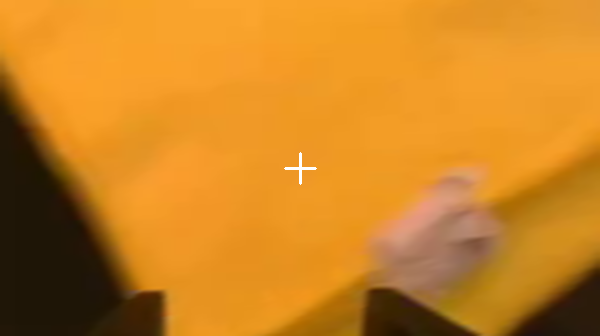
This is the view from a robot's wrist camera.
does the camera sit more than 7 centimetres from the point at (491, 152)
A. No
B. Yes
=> B
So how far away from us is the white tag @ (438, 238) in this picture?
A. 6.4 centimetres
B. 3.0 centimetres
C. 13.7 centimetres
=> C
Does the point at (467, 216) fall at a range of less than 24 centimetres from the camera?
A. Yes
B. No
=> A
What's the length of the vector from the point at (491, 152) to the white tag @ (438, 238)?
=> 2.0 centimetres
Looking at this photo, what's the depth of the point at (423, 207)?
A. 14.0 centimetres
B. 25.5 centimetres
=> A
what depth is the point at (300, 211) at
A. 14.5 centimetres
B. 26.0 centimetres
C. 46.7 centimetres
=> A
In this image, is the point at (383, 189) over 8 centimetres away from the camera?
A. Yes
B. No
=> A
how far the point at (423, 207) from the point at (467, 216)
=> 0.8 centimetres
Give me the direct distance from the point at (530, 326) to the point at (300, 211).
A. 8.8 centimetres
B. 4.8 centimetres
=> B
